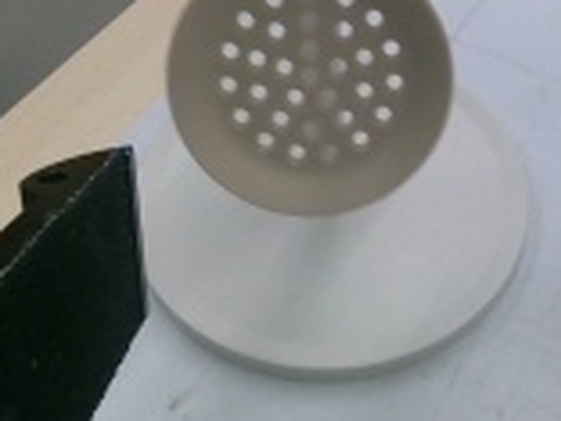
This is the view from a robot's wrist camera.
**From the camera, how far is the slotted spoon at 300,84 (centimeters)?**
about 29.0 centimeters

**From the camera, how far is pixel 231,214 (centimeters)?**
about 40.8 centimeters

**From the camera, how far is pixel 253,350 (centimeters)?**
about 36.3 centimeters

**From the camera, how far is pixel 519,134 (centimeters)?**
about 43.6 centimeters

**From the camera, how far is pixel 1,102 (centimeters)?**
about 136.8 centimeters

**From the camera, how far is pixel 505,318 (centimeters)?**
about 37.3 centimeters

